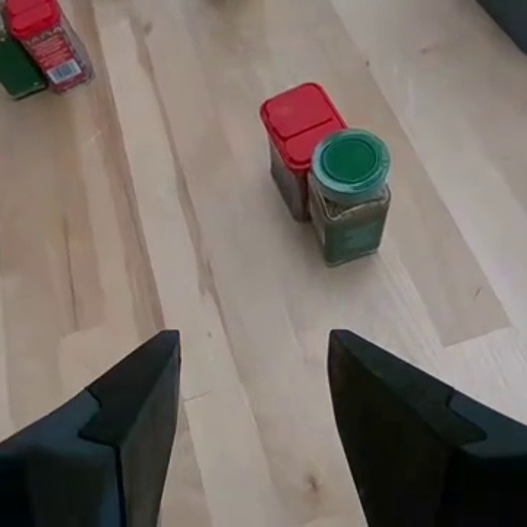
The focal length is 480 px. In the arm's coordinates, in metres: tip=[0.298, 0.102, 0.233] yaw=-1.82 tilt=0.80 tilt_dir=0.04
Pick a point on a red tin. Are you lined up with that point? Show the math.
Red tin: at (299, 135)
Spot straight below the gripper: (326, 425)
Offset right in the image: about 0.004 m
Offset up in the image: about 0.179 m
Image right, in the arm's axes = (cos(yaw), sin(yaw)) = (cos(-1.82), sin(-1.82)) = (-0.247, -0.969)
Image up, in the arm's axes = (-sin(yaw), cos(yaw)) = (0.969, -0.247)
Move = offset right * image right + offset up * image up = 0.004 * (-0.247, -0.969) + 0.179 * (0.969, -0.247) = (0.172, -0.048) m
Target = tip + move = (0.298, 0.102) + (0.172, -0.048) = (0.470, 0.054) m
Length of the move = sqrt(0.172^2 + (-0.048)^2) = 0.179 m
Lined up (within 0.02 m)? 0.179 >= 0.02, so no
